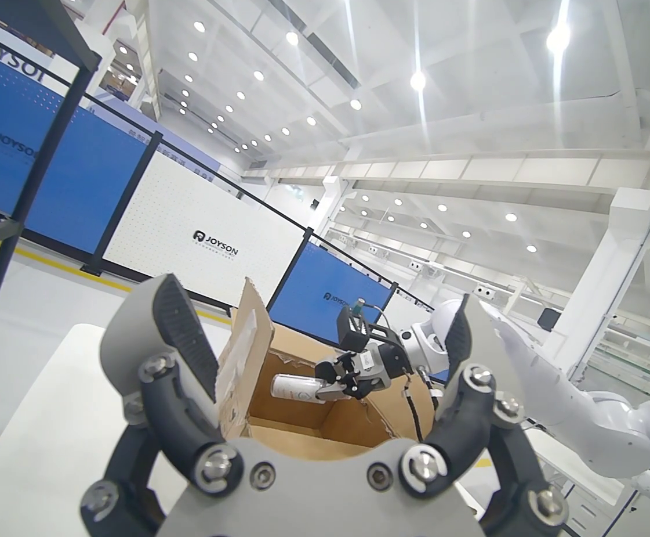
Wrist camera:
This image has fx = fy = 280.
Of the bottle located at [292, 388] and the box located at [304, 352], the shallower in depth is the bottle.
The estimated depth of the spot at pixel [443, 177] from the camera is 7.17m.
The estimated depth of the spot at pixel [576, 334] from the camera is 5.42m.
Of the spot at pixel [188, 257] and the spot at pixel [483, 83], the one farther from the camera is the spot at pixel [483, 83].
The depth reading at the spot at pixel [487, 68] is 5.63m.
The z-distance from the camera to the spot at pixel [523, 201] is 6.59m.
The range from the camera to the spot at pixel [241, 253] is 2.59m.
